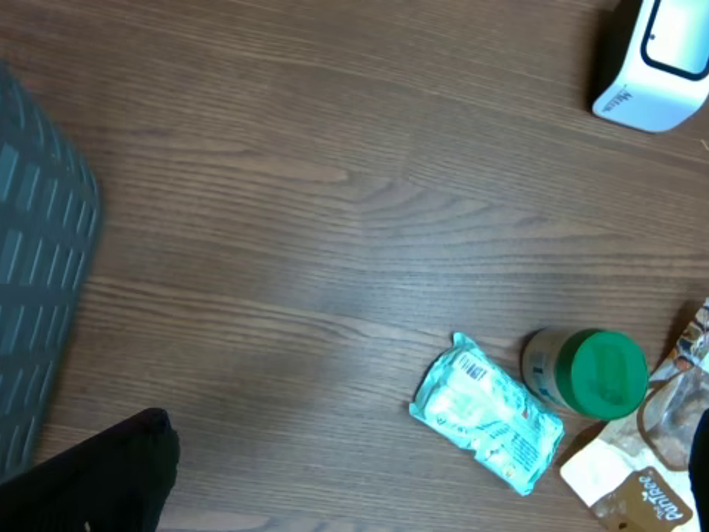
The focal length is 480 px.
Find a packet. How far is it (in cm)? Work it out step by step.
Location: (473, 404)
Edges: (431, 370), (552, 458)
Size in pixels = √((552 − 431)² + (458 − 370)²) = 150 px
Physical size ≈ 12.1 cm
Distance from the camera = focal length × physical size / size in pixels = 480 × 12.1 / 150 = 38.7 cm
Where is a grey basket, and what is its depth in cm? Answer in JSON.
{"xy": [16, 186], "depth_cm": 24.1}
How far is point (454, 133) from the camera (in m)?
0.438
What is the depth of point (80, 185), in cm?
31.5
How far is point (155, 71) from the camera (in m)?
0.388
